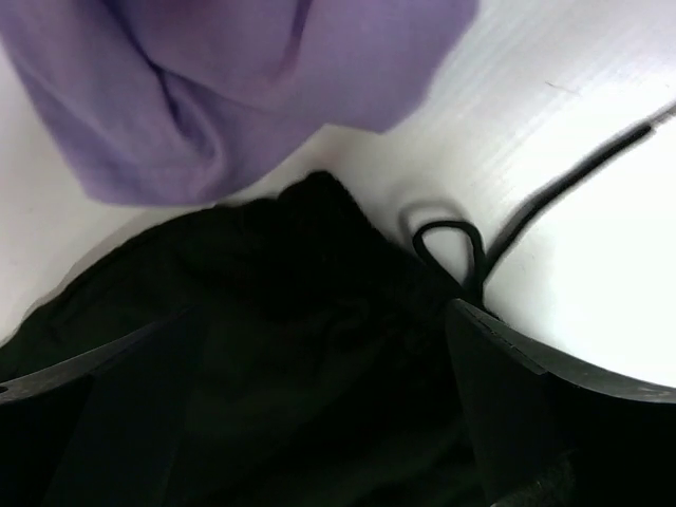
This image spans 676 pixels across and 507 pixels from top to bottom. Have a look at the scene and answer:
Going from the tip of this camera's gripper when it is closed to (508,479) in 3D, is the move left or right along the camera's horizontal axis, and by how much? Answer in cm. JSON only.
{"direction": "right", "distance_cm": 4.3}

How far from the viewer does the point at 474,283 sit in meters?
0.21

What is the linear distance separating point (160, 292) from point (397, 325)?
134mm

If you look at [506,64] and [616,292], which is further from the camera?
[616,292]

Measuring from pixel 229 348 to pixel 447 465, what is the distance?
140 mm

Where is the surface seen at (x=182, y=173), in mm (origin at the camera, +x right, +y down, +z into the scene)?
(-78, -39, 201)

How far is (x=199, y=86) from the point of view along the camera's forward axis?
0.18 metres

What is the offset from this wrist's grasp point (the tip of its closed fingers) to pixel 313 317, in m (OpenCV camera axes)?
(-0.011, 0.016, 0.080)

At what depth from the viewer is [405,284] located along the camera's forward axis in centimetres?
21.3

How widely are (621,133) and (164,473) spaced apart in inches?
8.13

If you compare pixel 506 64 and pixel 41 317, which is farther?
pixel 41 317

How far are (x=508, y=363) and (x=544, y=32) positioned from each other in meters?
0.14

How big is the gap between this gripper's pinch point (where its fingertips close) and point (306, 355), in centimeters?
9.4

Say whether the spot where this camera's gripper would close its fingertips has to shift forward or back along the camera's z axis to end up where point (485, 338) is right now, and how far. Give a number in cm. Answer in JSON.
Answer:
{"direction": "back", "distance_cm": 4.2}

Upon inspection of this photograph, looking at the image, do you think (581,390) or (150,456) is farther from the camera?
(150,456)

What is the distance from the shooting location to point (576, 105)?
0.557 ft

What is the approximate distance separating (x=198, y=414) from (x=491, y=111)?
0.23 metres

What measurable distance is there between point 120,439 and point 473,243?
0.536 ft

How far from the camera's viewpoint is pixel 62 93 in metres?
0.17

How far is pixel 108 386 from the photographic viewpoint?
86 mm

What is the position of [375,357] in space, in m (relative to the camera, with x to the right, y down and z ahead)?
(0.019, 0.058, 0.231)

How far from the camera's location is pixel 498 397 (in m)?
0.10

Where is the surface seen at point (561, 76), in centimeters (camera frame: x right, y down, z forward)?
(8.8, -7.1, 16.6)

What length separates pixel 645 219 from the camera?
185 millimetres

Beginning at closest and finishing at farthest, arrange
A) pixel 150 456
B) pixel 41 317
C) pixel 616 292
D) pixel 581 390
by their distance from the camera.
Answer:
pixel 581 390
pixel 150 456
pixel 616 292
pixel 41 317

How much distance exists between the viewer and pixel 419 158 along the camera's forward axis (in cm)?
18.9

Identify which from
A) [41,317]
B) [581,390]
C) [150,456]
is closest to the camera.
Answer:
[581,390]
